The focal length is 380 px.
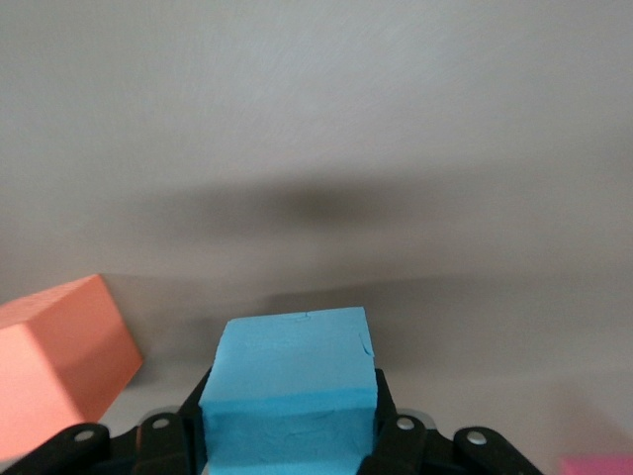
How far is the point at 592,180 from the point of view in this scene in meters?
0.204

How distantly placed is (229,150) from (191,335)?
113mm

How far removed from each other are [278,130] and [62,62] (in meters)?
0.110

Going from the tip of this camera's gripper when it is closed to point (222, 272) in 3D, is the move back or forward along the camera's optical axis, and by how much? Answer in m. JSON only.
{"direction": "forward", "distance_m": 0.054}

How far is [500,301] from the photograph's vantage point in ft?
0.735

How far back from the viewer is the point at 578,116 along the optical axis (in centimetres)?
19.4

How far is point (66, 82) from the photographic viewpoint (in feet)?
0.624

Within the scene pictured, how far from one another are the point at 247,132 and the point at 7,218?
14.3 centimetres

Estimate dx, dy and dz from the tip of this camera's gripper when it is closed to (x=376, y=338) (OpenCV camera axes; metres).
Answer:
(0.044, -0.004, 0.067)

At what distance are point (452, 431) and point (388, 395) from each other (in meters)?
0.151

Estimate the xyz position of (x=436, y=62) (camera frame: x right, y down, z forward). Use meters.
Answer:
(0.058, -0.088, 0.187)

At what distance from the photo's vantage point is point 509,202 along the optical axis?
20.7 centimetres

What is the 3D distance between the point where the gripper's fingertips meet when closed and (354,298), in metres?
0.073

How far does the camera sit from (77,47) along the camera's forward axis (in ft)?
0.609

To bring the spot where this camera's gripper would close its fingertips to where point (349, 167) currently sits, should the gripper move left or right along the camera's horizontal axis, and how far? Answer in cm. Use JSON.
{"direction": "right", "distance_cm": 2.6}

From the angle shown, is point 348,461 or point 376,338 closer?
point 348,461

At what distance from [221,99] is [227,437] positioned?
0.153m

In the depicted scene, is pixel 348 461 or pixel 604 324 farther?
pixel 604 324

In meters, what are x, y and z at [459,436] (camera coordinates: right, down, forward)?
(0.039, 0.054, 0.106)

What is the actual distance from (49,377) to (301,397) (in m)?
0.123

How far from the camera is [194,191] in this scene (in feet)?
0.675

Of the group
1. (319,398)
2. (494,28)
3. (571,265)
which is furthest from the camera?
(571,265)

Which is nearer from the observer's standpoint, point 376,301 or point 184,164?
point 184,164

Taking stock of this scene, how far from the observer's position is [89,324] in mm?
200

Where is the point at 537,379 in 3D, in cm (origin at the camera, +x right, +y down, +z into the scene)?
(13.7, 8.7, 23.9)

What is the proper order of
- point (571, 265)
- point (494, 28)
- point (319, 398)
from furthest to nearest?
1. point (571, 265)
2. point (494, 28)
3. point (319, 398)

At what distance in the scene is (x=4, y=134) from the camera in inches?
7.76
